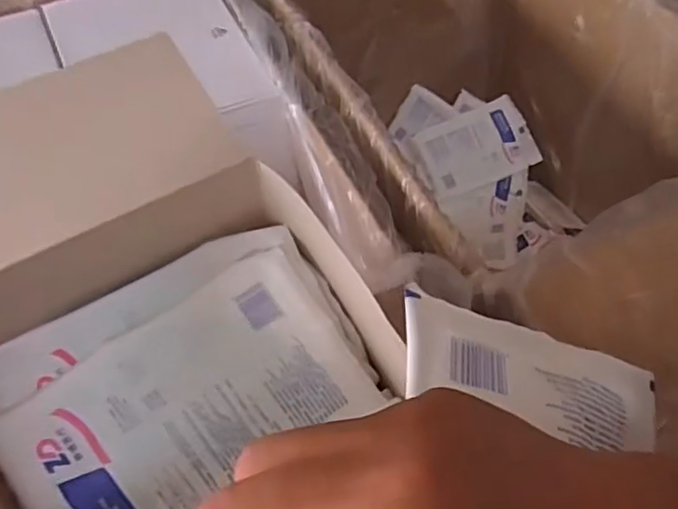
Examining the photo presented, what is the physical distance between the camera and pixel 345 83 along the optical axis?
0.681 meters

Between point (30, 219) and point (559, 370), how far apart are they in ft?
0.814

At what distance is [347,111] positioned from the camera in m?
0.666

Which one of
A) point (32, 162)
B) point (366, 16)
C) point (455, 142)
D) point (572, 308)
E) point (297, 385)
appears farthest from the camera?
point (455, 142)

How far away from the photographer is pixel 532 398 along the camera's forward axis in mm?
219

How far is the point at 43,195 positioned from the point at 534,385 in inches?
9.37

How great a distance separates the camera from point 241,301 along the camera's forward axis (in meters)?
0.366

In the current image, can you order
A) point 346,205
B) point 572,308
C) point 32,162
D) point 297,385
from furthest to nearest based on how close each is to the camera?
point 346,205 > point 572,308 > point 297,385 > point 32,162

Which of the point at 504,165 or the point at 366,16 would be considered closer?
the point at 366,16

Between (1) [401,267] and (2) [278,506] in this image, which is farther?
(1) [401,267]

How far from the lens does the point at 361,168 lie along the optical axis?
610 mm

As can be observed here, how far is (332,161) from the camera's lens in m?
0.618

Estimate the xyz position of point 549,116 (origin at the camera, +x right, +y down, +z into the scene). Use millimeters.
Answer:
(370, -243, 1042)

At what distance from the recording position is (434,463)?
5.20 inches

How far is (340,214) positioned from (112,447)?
340 millimetres

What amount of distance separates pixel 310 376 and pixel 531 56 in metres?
0.842

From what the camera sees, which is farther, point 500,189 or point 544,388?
point 500,189

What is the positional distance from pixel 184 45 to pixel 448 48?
1.518ft

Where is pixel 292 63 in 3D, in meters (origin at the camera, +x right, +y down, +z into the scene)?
(-0.048, -0.211, 0.706)

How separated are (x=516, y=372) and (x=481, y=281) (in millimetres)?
277

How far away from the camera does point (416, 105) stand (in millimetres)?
1102

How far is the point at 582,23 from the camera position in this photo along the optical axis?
87.7 cm

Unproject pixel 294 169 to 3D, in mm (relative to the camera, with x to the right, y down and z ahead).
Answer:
(-49, -99, 738)
